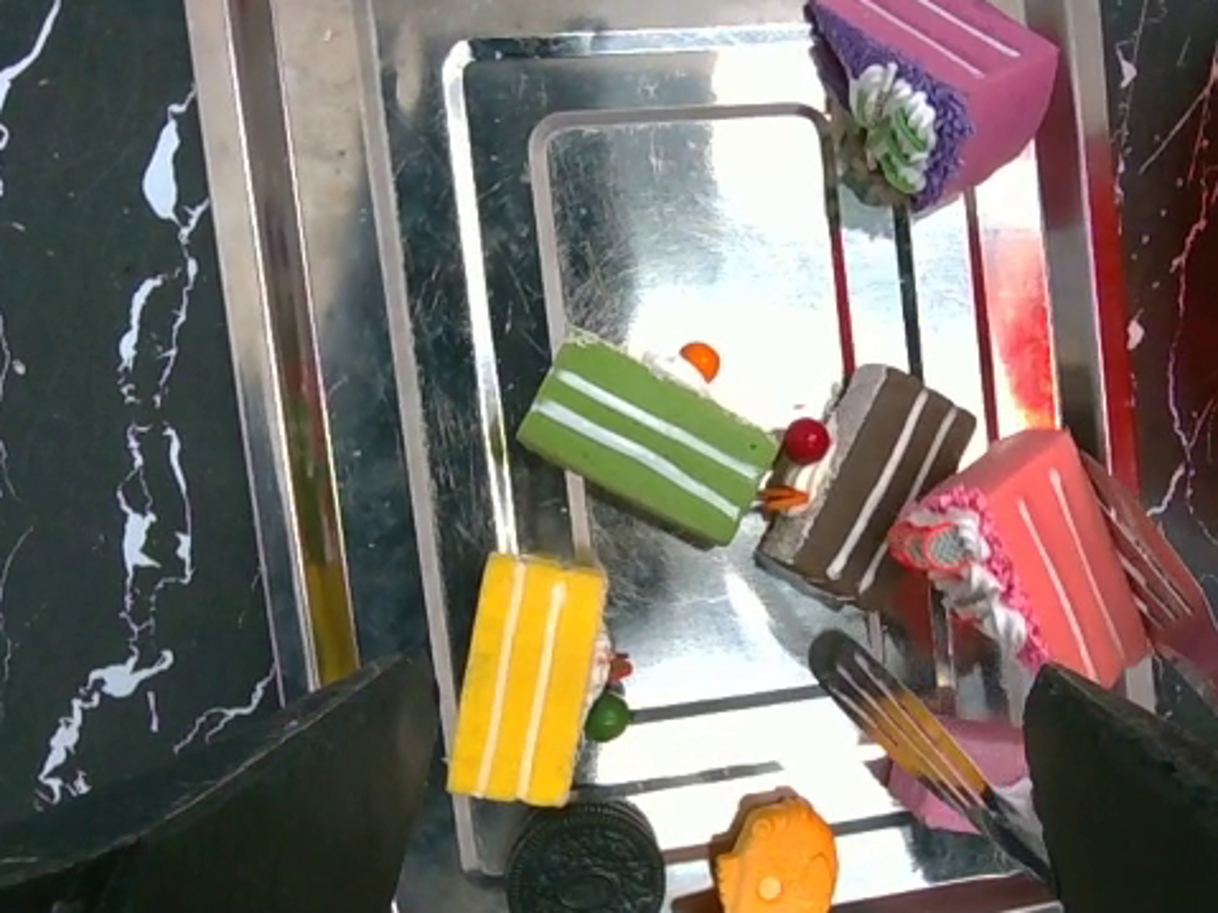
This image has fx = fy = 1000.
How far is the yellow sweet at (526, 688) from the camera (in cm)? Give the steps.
Actual size ≈ 6.3 cm
Opposite edges: (507, 799), (548, 564)
Apparent size = √((548 - 507)² + (799 - 564)²) = 239 px
Distance = focal length · actual size / apparent size = 1000 · 6.3 / 239 = 26.4 cm
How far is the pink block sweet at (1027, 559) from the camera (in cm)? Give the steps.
Actual size ≈ 6.6 cm
Opposite edges: (963, 470), (1115, 680)
Apparent size = √((1115 - 963)² + (680 - 470)²) = 259 px
Distance = focal length · actual size / apparent size = 1000 · 6.6 / 259 = 25.5 cm
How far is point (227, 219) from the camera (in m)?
0.259
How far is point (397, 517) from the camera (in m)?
0.283
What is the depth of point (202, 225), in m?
0.272
